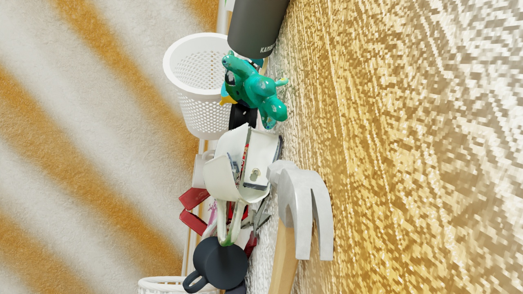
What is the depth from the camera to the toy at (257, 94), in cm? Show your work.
Edge pixels: (230, 50), (286, 119)
Actual span parallel to the image plane ≈ 13.3 cm
Span in the image = sqrt((286 - 230)^2 + (119 - 50)^2) = 89 px
Focal length ≈ 370 px
Depth = focal length * actual span / span in the image = 370 * 13.3 / 89 = 55.3 cm
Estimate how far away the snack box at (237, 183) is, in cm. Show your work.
Edge pixels: (246, 143), (242, 221)
Actual span parallel to the image plane ≈ 16.1 cm
Span in the image = sqrt((246 - 242)^2 + (221 - 143)^2) = 78 px
Depth = focal length * actual span / span in the image = 370 * 16.1 / 78 = 76.4 cm
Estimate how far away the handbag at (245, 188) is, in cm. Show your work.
Edge pixels: (281, 136), (217, 235)
Actual span parallel to the image plane ≈ 17.6 cm
Span in the image = sqrt((281 - 217)^2 + (235 - 136)^2) = 118 px
Depth = focal length * actual span / span in the image = 370 * 17.6 / 118 = 55.2 cm
